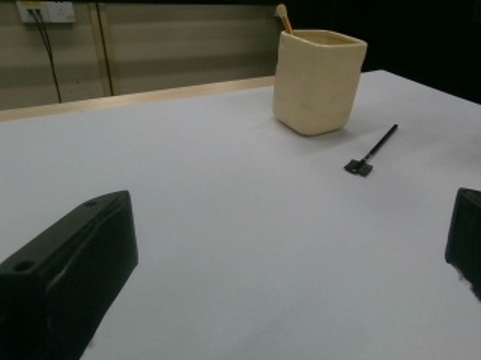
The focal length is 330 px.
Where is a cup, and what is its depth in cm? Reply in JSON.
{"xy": [320, 54], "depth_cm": 34.4}
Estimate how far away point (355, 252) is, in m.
0.247
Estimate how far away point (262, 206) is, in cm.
28.4
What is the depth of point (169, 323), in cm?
18.6
